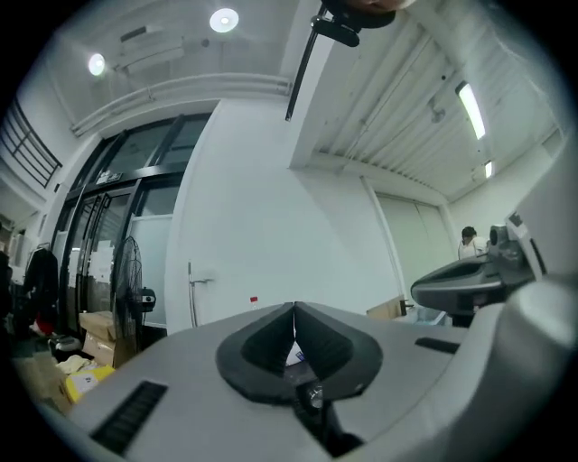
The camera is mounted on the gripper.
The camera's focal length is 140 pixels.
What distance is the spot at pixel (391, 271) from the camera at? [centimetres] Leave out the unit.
136.5
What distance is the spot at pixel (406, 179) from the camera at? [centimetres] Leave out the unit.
225.9
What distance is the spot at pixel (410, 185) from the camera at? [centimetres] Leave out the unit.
221.8
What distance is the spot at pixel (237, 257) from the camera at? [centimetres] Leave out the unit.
100.1
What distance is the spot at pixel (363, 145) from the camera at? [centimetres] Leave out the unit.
154.4
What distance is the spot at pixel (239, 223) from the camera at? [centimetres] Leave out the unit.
110.4
